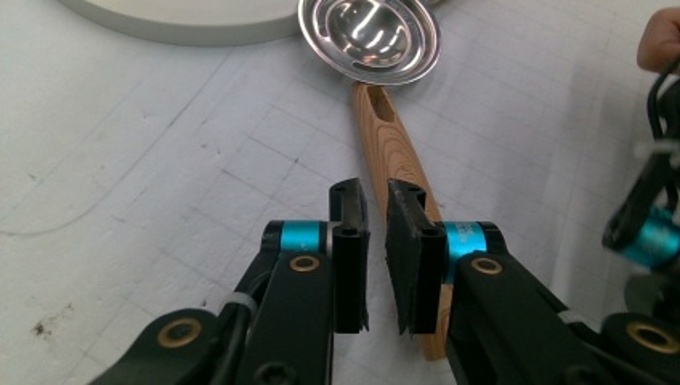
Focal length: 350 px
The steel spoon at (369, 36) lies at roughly 174 millimeters from the camera.
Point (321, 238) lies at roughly 76 millimeters from the camera.
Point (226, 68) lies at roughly 166 millimeters from the camera.
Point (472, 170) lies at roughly 162 millimeters from the camera.
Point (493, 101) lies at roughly 179 millimeters from the camera.
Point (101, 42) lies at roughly 163 millimeters from the camera.
